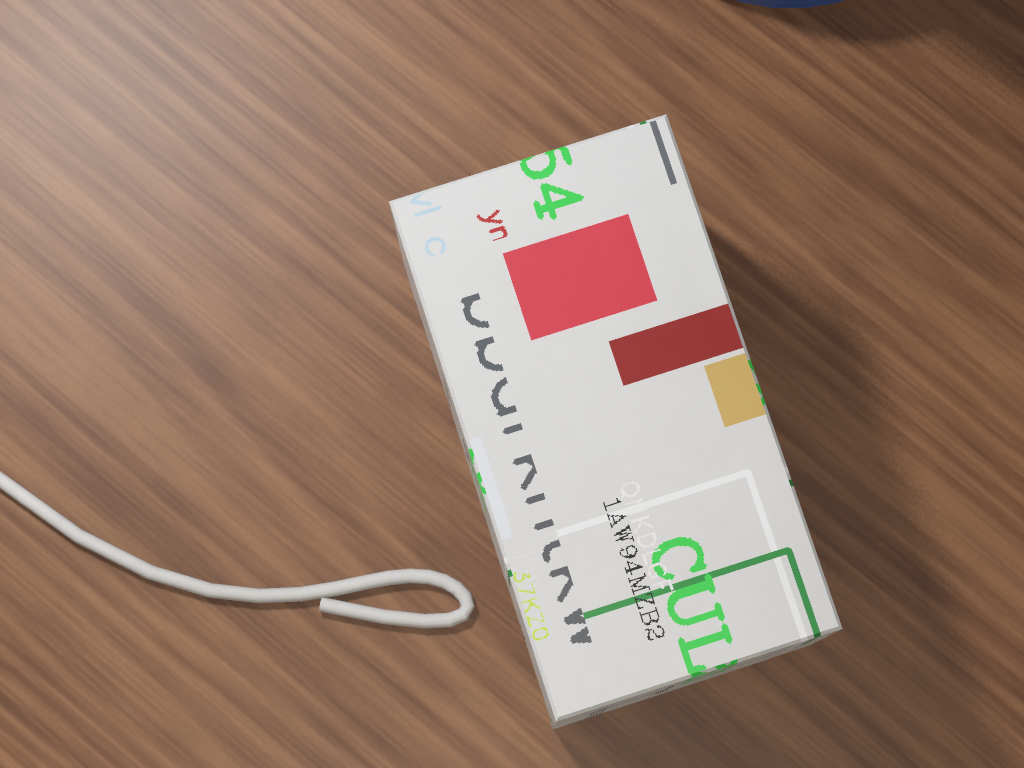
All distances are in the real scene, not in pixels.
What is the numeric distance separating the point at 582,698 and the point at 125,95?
21.4 cm

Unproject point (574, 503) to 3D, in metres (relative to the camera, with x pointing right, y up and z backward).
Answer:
(0.014, -0.027, -0.560)

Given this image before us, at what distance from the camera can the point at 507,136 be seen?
65.2 cm

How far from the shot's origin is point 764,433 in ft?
1.846

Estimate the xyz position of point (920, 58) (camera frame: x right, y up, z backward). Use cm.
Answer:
(10.8, 8.6, -65.5)

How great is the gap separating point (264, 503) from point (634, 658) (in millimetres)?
127

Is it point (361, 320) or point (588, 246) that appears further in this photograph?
point (361, 320)

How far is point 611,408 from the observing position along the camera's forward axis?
1.850 feet

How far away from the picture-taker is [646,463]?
56.2 cm

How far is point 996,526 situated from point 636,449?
122mm

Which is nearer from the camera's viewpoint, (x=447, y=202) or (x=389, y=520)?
(x=447, y=202)

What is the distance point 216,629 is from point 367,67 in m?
0.153

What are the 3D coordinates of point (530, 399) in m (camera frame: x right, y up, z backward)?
(0.004, -0.004, -0.564)

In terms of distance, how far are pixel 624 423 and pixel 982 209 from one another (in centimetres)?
14.1

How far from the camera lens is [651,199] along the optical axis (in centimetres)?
57.2

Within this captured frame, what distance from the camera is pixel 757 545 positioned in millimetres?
559

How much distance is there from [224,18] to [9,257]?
0.280 feet

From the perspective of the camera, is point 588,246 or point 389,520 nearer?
point 588,246

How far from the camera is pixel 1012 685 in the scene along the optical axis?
0.628m

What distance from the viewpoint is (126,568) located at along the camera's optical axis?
0.633 meters

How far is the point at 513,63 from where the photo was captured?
65.6 cm
